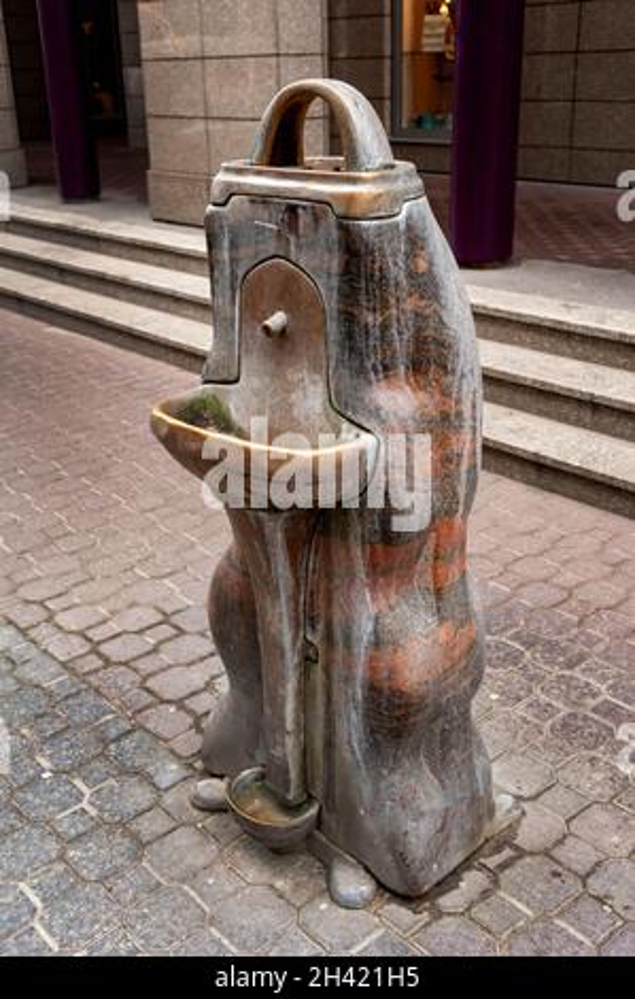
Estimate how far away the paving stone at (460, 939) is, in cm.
294.7
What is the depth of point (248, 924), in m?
3.031
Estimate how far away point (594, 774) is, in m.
3.621
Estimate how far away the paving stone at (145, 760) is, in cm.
378.9
